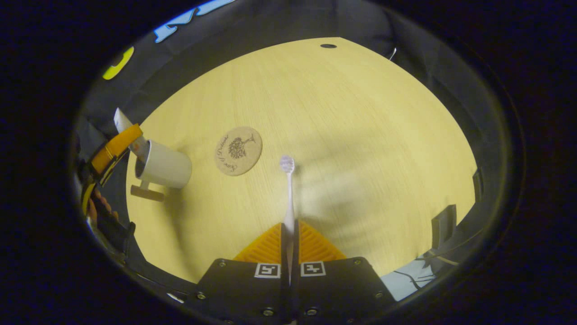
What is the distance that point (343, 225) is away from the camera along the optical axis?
178 mm

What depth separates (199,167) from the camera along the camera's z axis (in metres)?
0.256

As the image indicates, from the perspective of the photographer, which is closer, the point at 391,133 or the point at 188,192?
the point at 391,133

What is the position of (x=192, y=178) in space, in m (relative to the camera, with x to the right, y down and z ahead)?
(-0.181, 0.004, 0.253)

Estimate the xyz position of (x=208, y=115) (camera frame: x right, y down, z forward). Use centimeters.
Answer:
(-18.0, -16.5, 29.2)

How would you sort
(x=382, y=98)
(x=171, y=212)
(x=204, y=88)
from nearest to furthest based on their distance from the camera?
(x=382, y=98)
(x=171, y=212)
(x=204, y=88)

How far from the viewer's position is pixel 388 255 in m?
0.147

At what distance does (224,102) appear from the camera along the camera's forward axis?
0.291 meters

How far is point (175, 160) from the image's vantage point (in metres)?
0.229

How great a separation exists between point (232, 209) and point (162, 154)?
0.173 m

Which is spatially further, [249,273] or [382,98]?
[382,98]

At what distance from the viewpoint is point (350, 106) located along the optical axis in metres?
0.215

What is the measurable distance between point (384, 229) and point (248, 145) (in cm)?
25.8

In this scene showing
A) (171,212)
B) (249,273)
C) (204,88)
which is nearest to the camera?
(249,273)

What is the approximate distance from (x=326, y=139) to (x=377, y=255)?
213 millimetres

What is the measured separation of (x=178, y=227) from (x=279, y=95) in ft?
1.237

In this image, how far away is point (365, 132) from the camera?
19.9 cm

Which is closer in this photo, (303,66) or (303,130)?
(303,130)

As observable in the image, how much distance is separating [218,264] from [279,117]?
0.250 metres

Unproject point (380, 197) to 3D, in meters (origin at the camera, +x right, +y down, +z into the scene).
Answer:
(0.133, 0.033, 0.174)

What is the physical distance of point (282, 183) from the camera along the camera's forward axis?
0.694 ft

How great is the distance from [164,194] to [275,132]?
12.02 inches

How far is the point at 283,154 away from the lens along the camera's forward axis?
0.222m
